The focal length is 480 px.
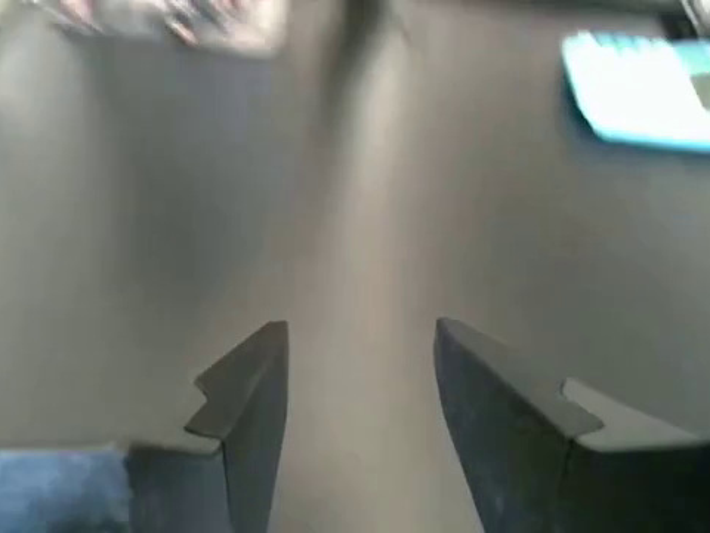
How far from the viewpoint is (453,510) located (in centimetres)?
28.8

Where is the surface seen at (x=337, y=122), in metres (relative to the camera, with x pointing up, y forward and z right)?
(0.129, 0.432, -0.016)

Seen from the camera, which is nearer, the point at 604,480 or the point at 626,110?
the point at 604,480

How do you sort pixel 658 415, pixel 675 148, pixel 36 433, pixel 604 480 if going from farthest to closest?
pixel 675 148, pixel 658 415, pixel 36 433, pixel 604 480

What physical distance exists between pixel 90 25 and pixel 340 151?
29.0cm

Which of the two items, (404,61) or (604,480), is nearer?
(604,480)

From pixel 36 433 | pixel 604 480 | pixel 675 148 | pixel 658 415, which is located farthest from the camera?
pixel 675 148

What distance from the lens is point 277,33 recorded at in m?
0.48

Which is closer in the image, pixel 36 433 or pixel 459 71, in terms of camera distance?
pixel 36 433

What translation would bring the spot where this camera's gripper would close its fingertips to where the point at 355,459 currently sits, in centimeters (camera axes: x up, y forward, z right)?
(-9.9, 18.4, -0.2)

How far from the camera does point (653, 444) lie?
0.06 m

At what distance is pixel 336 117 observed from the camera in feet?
1.42

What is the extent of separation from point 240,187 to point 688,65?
455mm

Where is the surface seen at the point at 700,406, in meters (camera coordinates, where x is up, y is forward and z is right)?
(-0.094, 0.342, 0.232)

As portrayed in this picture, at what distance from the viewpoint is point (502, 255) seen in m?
0.38

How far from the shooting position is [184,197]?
37.2cm

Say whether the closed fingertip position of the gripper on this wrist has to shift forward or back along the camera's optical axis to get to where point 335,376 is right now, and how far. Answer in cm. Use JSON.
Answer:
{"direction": "forward", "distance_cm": 20.7}

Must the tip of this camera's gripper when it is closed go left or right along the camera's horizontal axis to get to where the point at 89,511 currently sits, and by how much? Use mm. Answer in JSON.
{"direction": "left", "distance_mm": 21}

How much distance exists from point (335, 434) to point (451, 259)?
0.519ft

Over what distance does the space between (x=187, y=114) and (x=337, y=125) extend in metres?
0.13

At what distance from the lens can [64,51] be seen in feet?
1.43

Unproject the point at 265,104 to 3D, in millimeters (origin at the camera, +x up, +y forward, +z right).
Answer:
(147, 432, -82)

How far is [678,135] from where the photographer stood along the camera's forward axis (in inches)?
18.22

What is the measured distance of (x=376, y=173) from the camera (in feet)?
1.34

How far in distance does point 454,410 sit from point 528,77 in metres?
0.48

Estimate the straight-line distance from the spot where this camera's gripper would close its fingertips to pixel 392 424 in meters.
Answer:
0.21

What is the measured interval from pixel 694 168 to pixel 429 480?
37.7 cm
